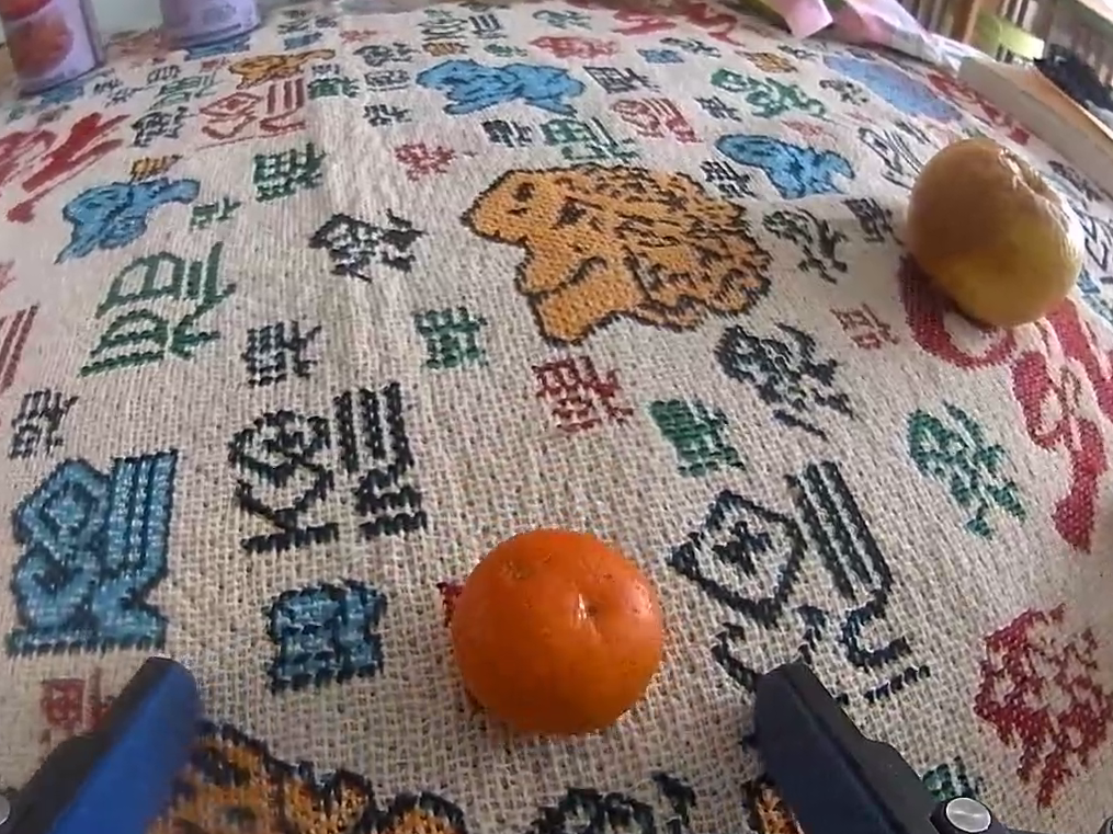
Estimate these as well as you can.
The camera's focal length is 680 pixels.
(1) Which of the small orange @ (559, 647) or the wrinkled yellow apple survives longer if the picture is cropped upward from its bottom?
Solution: the wrinkled yellow apple
(2) Which of the wrinkled yellow apple or the small orange @ (559, 647) has the larger y coordinate if y increases upward in the image?
Solution: the wrinkled yellow apple
(3) Would a rightward swipe starting at the wrinkled yellow apple, as seen by the camera, head toward the small orange @ (559, 647)?
Solution: no
(4) Poking the small orange @ (559, 647) so it drifts toward the wrinkled yellow apple: left or right side, as the camera sees it?
Solution: left
(5) A rope from the camera is just long enough to reach the small orange @ (559, 647). Would it reach the wrinkled yellow apple too?
Solution: no
